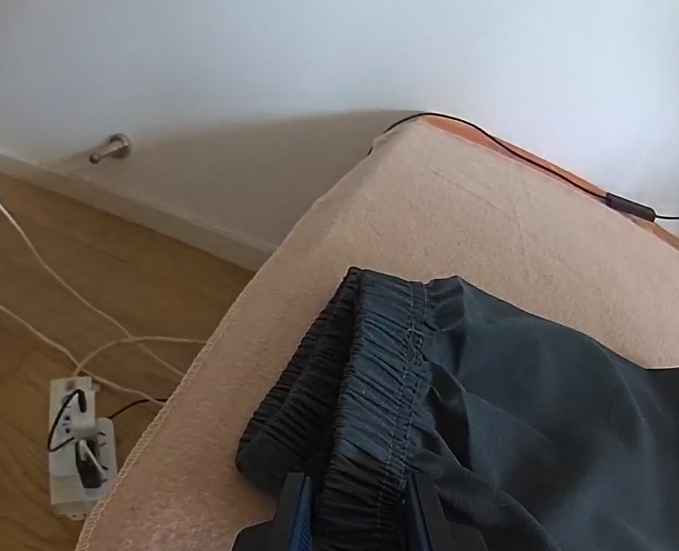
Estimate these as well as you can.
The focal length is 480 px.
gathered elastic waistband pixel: column 375, row 404
